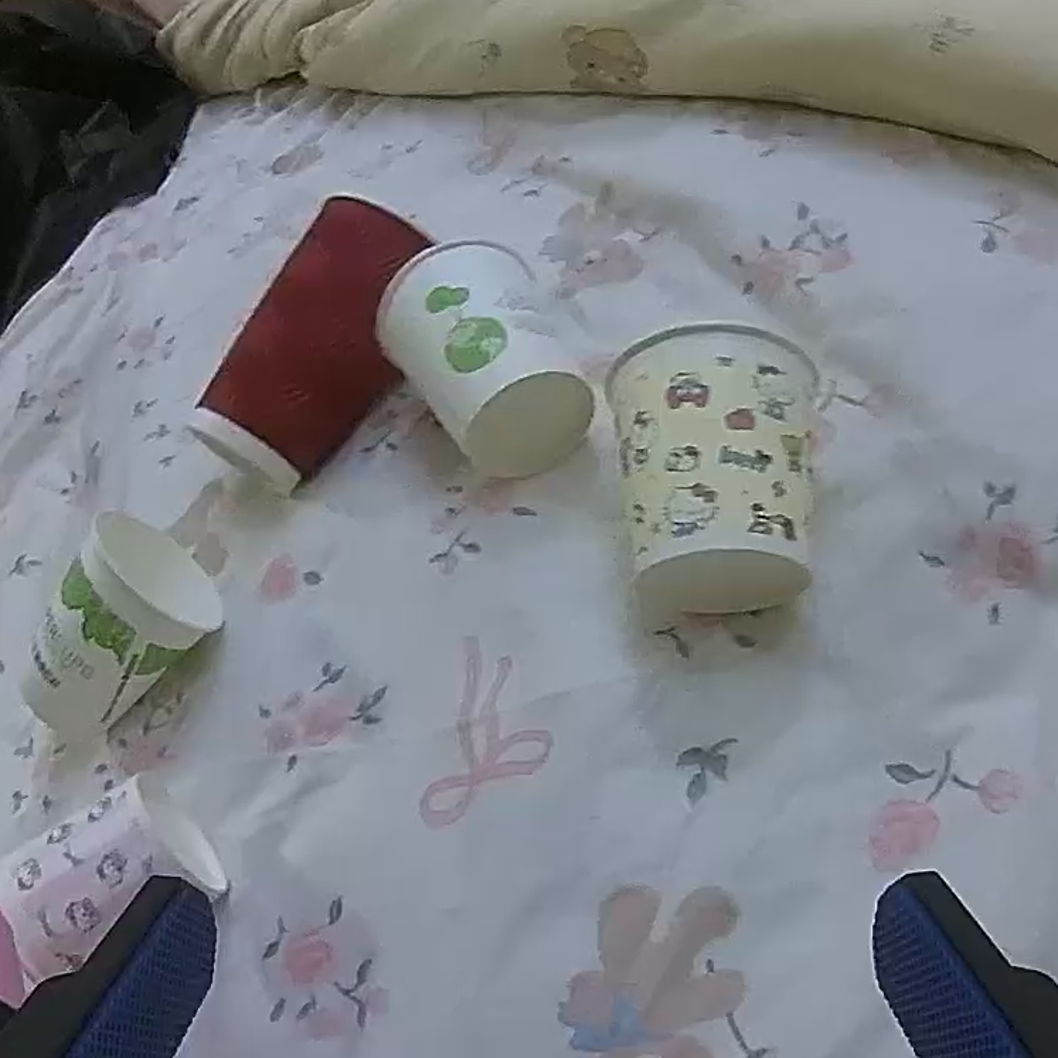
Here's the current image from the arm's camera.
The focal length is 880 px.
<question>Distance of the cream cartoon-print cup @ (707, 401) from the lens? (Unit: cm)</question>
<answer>24.0 centimetres.</answer>
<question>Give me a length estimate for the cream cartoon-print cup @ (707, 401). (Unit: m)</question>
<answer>0.087 metres.</answer>
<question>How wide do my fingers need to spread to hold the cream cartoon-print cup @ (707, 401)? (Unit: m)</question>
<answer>0.057 metres.</answer>
